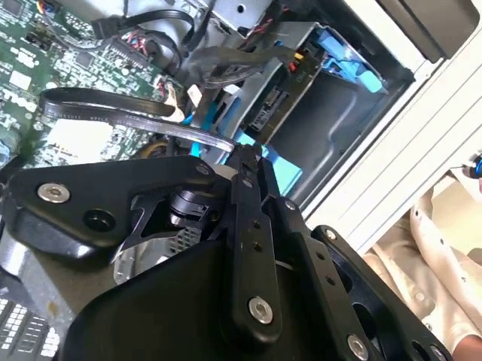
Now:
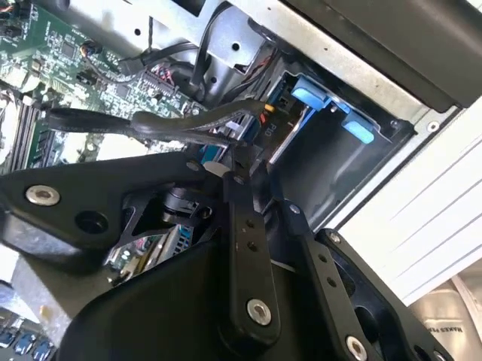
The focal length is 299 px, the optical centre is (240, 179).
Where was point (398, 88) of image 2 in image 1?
[406, 39]
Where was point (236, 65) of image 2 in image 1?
[239, 28]
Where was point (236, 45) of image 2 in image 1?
[241, 7]
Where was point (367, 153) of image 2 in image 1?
[359, 107]
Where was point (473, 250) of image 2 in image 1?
[395, 211]
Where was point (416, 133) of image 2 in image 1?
[415, 80]
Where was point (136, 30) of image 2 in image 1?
out of view
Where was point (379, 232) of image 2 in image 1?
[328, 203]
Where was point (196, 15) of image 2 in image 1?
out of view
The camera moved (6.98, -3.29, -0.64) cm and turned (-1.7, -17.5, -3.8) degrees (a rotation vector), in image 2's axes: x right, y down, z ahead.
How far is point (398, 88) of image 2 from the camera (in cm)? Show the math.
Same point in image 1: (406, 39)
Lens distortion: small
With the camera's turn undone = (406, 39) rotated by (1.7, 17.5, 3.8) degrees = (574, 5)
Parallax in x = 574 - 398 = 176 px
Pixels from centre = 574 - 240 = 334 px
Depth = (focal length * move right - pixels from centre * move ahead) / parallax = (299 * 6.98 - 334 * (-0.64)) / 176 = (2087.02 - (-213.76)) / 176 = 2300.78 / 176 = 13.1 cm
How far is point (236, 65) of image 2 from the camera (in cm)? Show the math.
Same point in image 1: (239, 28)
Lens distortion: small
With the camera's turn undone = (239, 28) rotated by (1.7, 17.5, 3.8) degrees = (345, 12)
Parallax in x = 345 - 236 = 109 px
Pixels from centre = 345 - 240 = 105 px
Depth = (focal length * move right - pixels from centre * move ahead) / parallax = (299 * 6.98 - 105 * (-0.64)) / 109 = (2087.02 - (-67.2)) / 109 = 2154.22 / 109 = 19.8 cm
